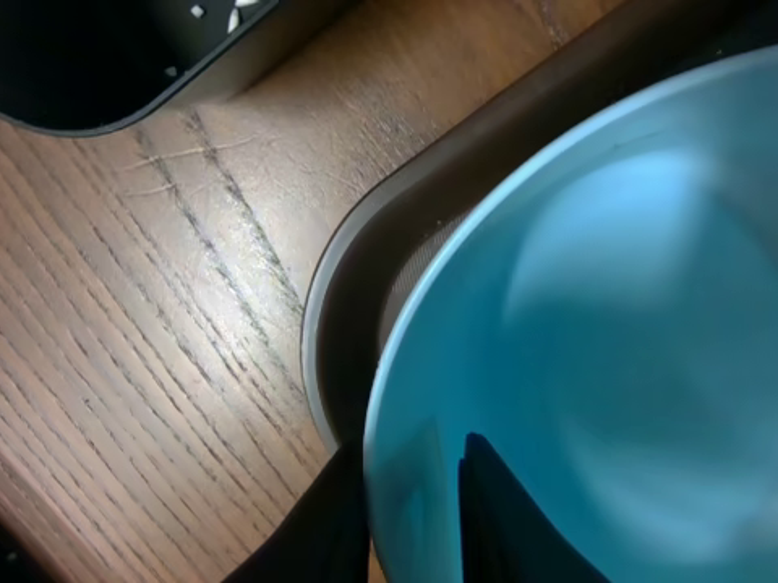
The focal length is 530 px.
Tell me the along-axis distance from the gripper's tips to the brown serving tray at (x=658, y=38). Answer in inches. 1.3 inches
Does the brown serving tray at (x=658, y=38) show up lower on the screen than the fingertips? No
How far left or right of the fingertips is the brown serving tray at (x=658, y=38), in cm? Right 4.6 centimeters
